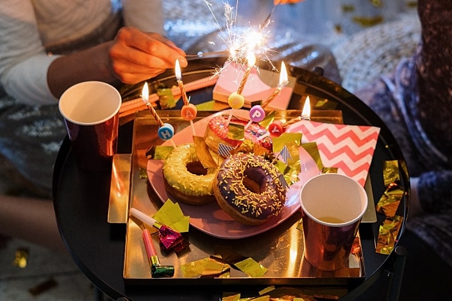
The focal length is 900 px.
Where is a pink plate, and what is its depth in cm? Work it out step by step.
Pixel: (213, 211)
Endpoints: (149, 177), (299, 205)
Apparent size = √((299 - 149)² + (205 - 177)²) = 153 px
True size ≈ 19.7 cm
Distance from the camera = focal length · true size / apparent size = 900 · 19.7 / 153 = 115.9 cm
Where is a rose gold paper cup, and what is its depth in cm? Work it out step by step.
Pixel: (331, 218)
Endpoints: (324, 269), (336, 173)
Apparent size = √((336 - 324)² + (269 - 173)²) = 97 px
True size ≈ 12.0 cm
Distance from the camera = focal length · true size / apparent size = 900 · 12.0 / 97 = 111.3 cm
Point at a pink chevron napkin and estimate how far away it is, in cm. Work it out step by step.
Pixel: (342, 145)
Endpoints: (293, 124), (371, 159)
Apparent size = √((371 - 293)² + (159 - 124)²) = 85 px
True size ≈ 12.0 cm
Distance from the camera = focal length · true size / apparent size = 900 · 12.0 / 85 = 127.1 cm
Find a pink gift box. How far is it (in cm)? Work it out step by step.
Pixel: (252, 86)
Endpoints: (217, 81), (292, 92)
Apparent size = √((292 - 217)² + (92 - 81)²) = 76 px
True size ≈ 11.3 cm
Distance from the camera = focal length · true size / apparent size = 900 · 11.3 / 76 = 133.8 cm
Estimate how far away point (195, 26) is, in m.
1.606
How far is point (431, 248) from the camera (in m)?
1.326
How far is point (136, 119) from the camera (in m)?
1.280
